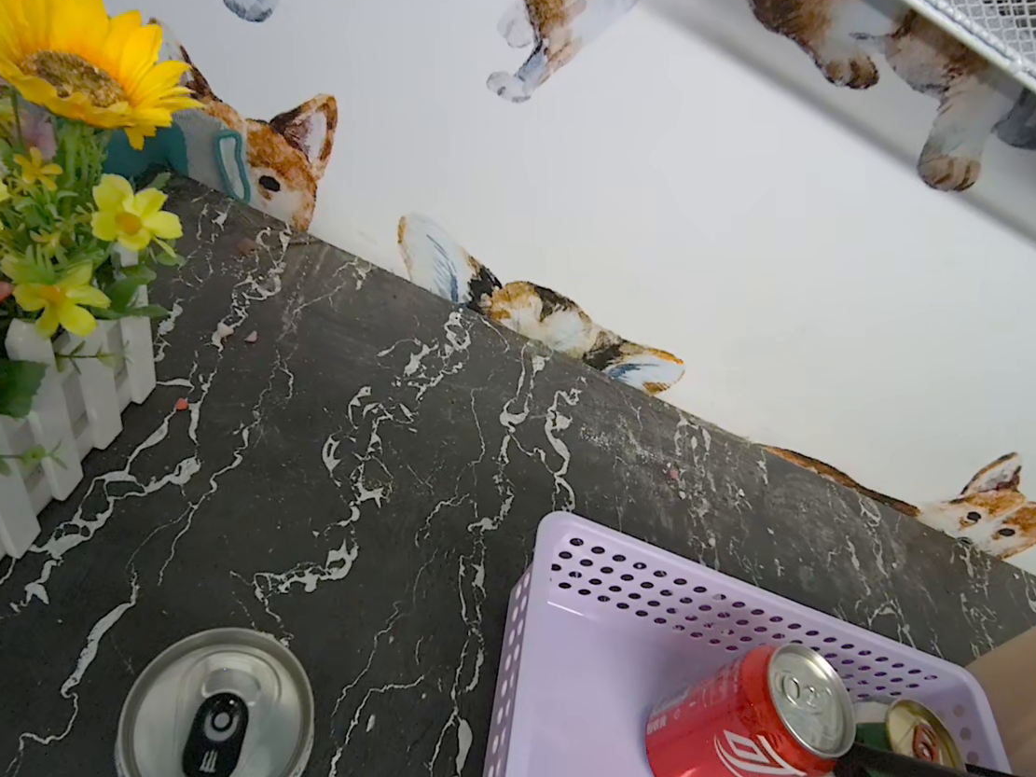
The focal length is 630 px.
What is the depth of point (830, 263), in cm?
51.1
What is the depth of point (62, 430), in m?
0.315
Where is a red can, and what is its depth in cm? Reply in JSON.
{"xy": [757, 728], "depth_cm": 32.1}
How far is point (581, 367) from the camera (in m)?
0.585
